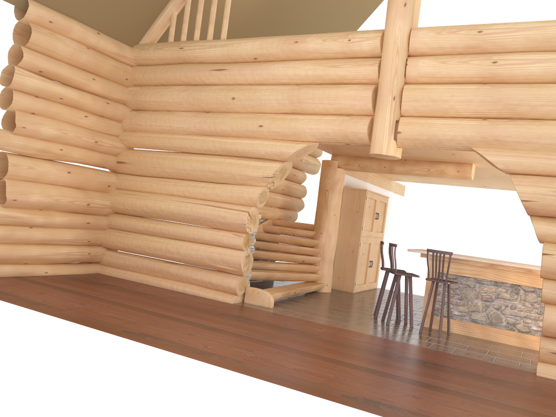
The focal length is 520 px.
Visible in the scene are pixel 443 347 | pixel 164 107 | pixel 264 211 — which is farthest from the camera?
pixel 264 211

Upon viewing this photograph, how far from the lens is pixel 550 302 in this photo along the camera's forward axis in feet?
21.0

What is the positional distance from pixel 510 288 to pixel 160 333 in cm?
551

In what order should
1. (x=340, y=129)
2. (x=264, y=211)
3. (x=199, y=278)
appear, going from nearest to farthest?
(x=340, y=129) → (x=199, y=278) → (x=264, y=211)

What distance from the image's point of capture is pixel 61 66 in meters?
8.58

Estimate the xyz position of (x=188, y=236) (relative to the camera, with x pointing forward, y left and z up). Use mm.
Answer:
(9017, 1563, -484)

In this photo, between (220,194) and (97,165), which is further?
(97,165)

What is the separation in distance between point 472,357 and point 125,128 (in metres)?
7.25

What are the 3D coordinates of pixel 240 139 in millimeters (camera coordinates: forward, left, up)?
(8728, 634, 1164)

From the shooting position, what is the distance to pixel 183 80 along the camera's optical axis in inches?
373

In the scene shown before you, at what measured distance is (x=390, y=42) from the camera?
7.46 meters

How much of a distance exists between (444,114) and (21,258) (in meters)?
6.93

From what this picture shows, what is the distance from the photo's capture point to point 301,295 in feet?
34.1

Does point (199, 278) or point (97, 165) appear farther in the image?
point (97, 165)

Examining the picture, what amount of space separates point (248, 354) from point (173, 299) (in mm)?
2953

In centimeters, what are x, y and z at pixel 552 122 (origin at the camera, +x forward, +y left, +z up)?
(657, -348, 110)

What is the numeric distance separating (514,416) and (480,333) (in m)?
3.76

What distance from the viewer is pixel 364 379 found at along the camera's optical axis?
5176mm

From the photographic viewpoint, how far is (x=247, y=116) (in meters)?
8.67

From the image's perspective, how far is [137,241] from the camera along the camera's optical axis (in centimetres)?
953

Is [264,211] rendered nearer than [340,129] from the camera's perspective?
No

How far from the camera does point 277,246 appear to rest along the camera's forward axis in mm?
11065

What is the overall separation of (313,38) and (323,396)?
5.73m
